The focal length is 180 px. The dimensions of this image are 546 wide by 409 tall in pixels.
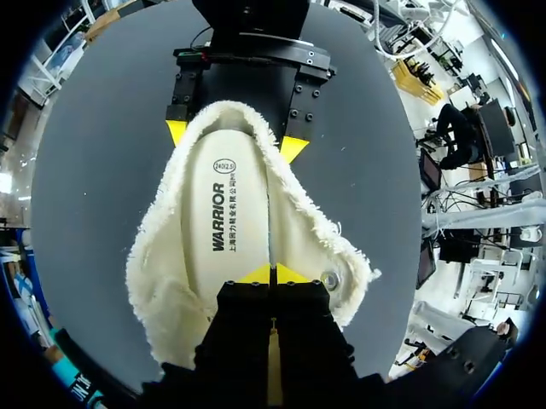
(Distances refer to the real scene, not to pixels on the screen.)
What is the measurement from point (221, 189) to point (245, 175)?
0.068 ft

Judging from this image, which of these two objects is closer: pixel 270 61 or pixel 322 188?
pixel 270 61

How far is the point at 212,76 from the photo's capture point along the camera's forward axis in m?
0.160

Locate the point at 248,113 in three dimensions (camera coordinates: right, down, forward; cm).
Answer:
(-1.8, -6.0, 11.4)

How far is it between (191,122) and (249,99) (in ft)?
0.270

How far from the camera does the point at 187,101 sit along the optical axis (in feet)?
0.383

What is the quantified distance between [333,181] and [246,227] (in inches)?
3.89

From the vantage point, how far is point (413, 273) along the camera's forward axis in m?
0.190

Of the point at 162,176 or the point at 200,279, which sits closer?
the point at 200,279

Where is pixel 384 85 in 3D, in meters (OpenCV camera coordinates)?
(0.183, -0.191, 0.214)

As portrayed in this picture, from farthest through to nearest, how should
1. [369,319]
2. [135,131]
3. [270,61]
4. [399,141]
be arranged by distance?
[399,141]
[369,319]
[135,131]
[270,61]

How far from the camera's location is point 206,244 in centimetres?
11.9

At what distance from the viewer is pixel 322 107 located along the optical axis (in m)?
0.180

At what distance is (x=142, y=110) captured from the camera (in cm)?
14.1

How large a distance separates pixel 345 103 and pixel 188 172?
19.2 cm

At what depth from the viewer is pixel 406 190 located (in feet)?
0.644

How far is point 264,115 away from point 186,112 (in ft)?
0.254

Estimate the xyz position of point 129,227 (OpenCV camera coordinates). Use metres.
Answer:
(-0.139, 0.027, 0.130)

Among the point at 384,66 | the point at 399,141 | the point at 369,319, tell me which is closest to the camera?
the point at 369,319

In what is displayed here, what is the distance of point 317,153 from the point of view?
6.80 inches

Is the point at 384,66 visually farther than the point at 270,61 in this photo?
Yes

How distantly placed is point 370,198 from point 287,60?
0.160 m

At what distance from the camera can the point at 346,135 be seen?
18.3 centimetres
